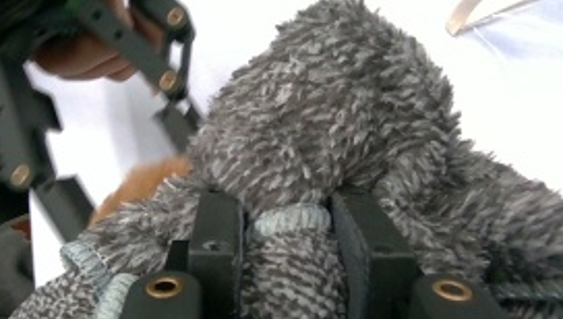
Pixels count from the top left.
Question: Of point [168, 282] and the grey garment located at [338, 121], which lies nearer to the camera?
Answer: Point [168, 282].

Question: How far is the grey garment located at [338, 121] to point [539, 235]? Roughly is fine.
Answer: 0.05 metres.

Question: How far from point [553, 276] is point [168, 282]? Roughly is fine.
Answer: 0.08 metres.

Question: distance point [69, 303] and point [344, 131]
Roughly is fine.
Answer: 0.07 metres.

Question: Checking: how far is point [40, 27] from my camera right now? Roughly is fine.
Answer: 0.16 metres.

